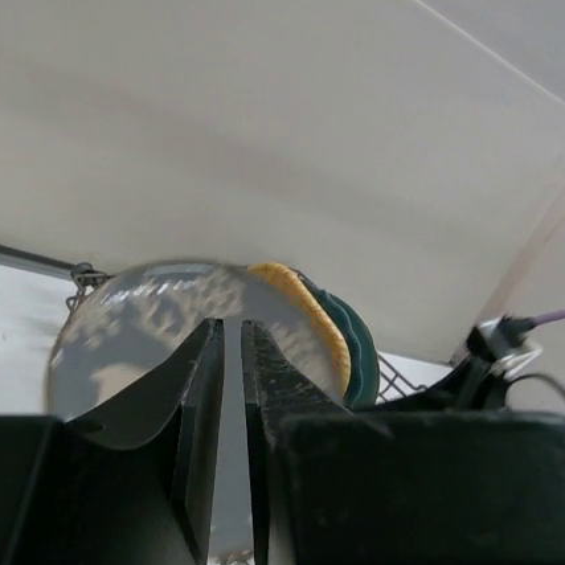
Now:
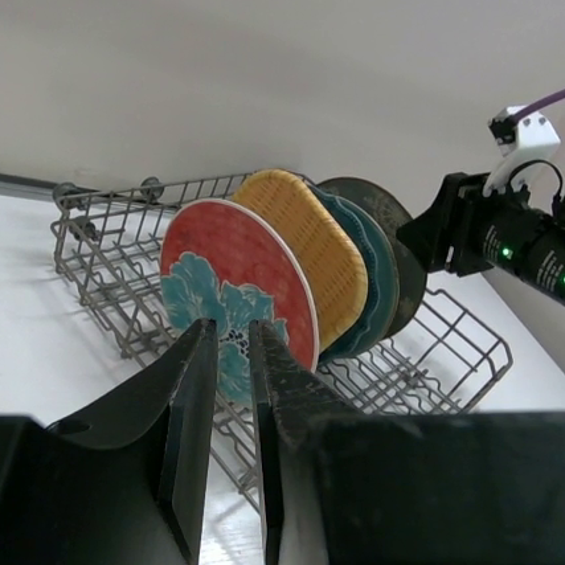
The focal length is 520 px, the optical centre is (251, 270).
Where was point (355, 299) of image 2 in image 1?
[339, 380]
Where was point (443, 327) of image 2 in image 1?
hidden
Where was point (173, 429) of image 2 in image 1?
on the gripper
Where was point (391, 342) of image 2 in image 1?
hidden
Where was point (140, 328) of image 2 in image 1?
hidden
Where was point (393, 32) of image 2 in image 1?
[380, 155]
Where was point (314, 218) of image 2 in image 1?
[303, 306]
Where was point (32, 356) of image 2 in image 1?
hidden
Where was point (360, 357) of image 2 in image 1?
hidden
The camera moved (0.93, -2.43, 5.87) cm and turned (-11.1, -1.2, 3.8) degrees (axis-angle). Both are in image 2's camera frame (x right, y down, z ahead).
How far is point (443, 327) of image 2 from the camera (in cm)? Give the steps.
Same point in image 1: hidden, so can't triangulate
Depth by eye ≈ 82.0 cm
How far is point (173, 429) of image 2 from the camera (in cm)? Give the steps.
Same point in image 1: it moves with the camera, so can't triangulate
Depth by eye ≈ 7.6 cm
